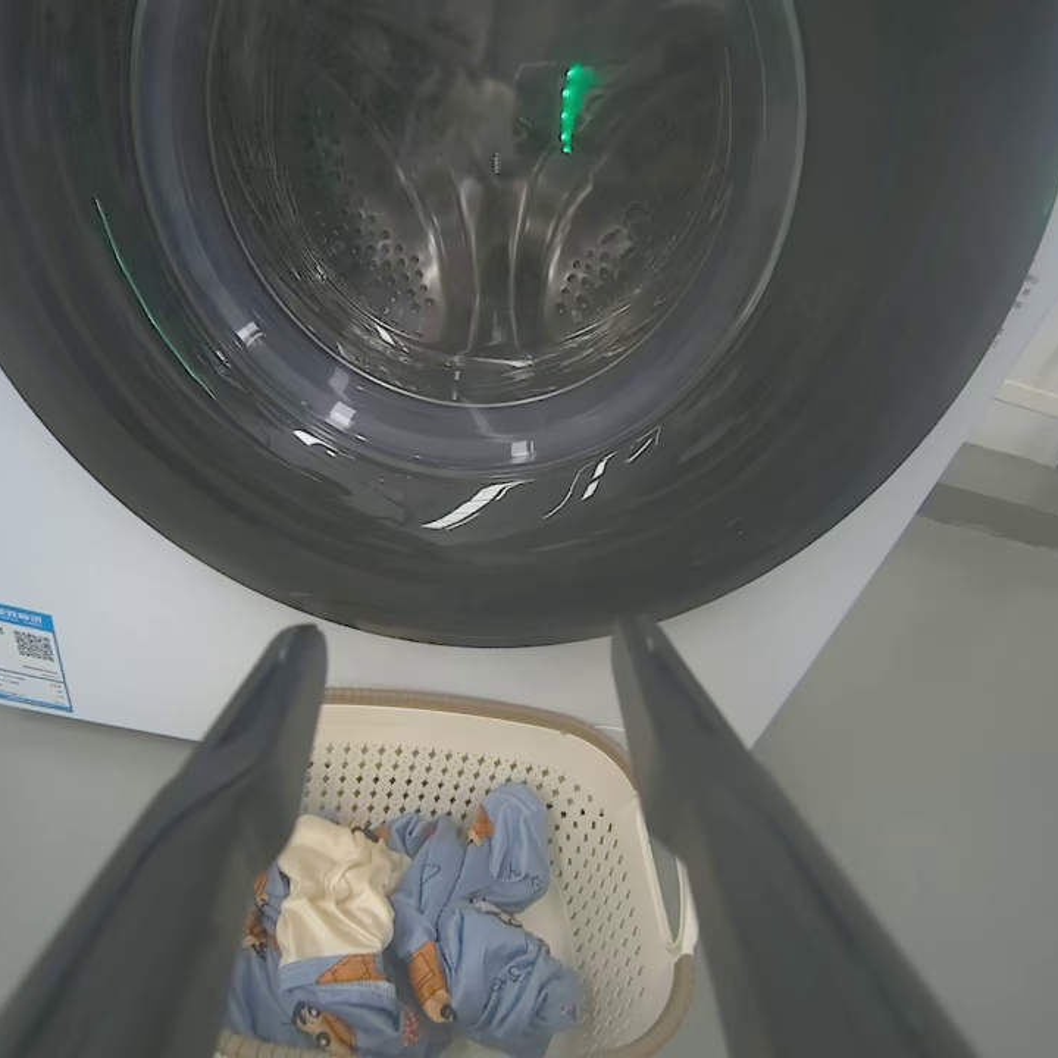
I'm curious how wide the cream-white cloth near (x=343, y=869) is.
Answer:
6 cm
